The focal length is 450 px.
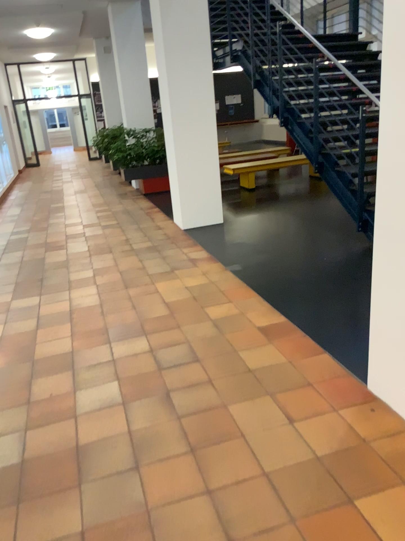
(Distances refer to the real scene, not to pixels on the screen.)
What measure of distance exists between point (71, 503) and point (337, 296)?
243 centimetres

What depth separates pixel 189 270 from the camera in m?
4.39

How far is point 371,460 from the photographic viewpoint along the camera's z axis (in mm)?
1910

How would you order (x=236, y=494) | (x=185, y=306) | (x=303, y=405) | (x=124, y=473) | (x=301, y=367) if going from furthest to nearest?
(x=185, y=306) → (x=301, y=367) → (x=303, y=405) → (x=124, y=473) → (x=236, y=494)

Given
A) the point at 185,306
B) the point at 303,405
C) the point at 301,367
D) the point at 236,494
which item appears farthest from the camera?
the point at 185,306

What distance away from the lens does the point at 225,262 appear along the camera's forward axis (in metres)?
4.53

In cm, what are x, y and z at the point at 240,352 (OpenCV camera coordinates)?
(25, 56, 282)

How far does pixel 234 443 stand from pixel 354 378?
2.76ft

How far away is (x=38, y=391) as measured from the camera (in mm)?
2641

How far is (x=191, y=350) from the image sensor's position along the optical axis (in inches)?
114

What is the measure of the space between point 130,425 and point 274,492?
0.81 metres

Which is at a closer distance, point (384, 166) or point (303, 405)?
point (384, 166)

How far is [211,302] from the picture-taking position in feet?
11.9

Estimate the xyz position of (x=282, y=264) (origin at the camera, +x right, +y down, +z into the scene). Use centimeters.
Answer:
(78, 0, 431)

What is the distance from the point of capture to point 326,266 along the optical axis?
4.11 meters

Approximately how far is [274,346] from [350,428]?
2.74 ft

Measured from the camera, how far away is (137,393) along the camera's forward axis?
251 cm

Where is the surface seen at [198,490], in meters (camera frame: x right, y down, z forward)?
(-0.01, 0.92, 1.83)

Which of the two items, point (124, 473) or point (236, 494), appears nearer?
point (236, 494)

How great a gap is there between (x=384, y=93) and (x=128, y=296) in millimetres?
2684

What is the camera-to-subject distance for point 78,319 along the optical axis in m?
3.56

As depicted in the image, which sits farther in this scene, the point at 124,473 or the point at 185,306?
the point at 185,306

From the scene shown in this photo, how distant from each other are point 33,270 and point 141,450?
10.7 ft
